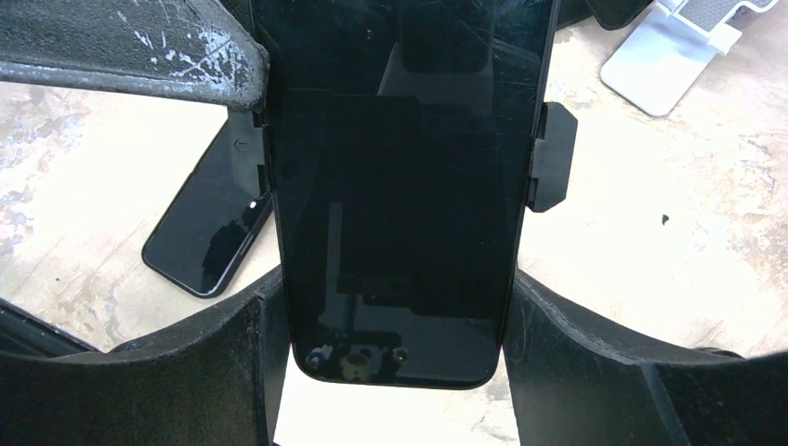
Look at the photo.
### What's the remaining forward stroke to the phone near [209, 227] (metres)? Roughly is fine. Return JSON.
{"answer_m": 0.12}

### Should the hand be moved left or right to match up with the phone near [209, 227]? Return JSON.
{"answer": "left"}

